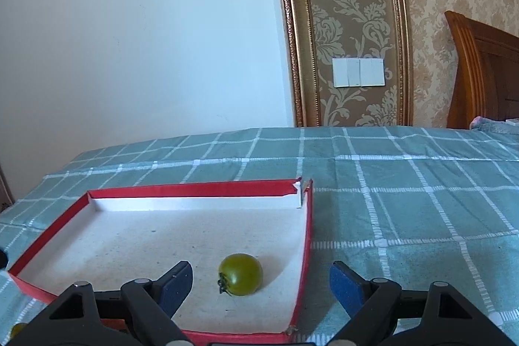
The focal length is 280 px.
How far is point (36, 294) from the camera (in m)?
0.21
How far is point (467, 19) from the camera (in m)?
0.66
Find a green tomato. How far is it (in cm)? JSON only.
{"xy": [240, 273], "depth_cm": 20.6}
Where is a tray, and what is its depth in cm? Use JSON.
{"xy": [197, 188], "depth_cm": 33.1}
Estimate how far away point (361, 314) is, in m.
0.07
